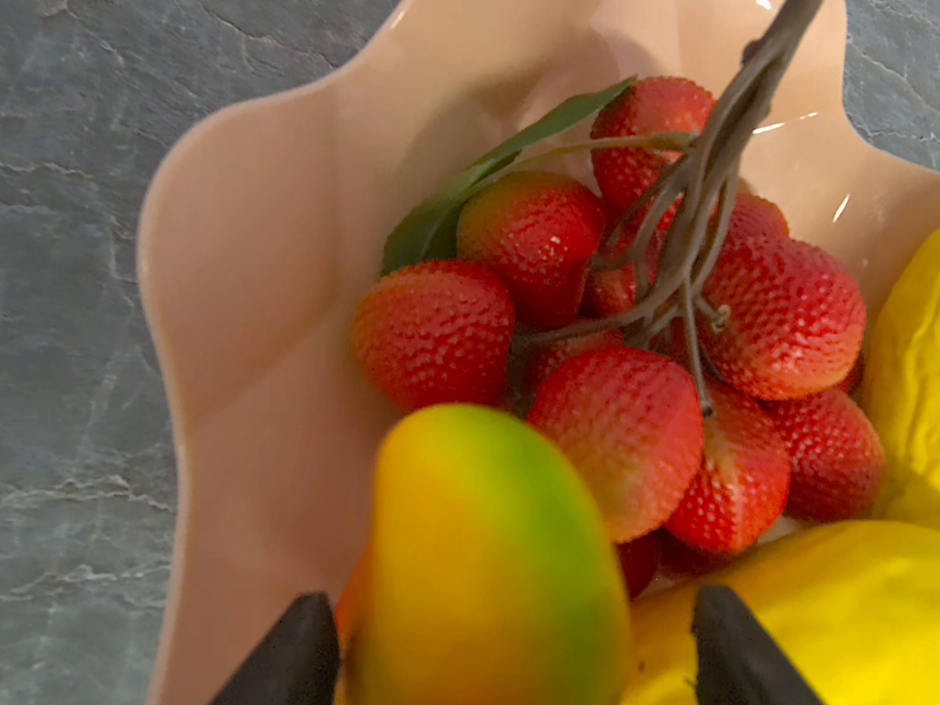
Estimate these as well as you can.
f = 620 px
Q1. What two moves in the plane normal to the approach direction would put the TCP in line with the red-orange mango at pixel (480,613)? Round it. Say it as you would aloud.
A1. zero centimetres left; two centimetres up

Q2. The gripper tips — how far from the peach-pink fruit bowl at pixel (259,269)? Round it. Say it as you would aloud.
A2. eight centimetres

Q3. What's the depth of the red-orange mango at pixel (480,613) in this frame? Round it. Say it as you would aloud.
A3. eight centimetres

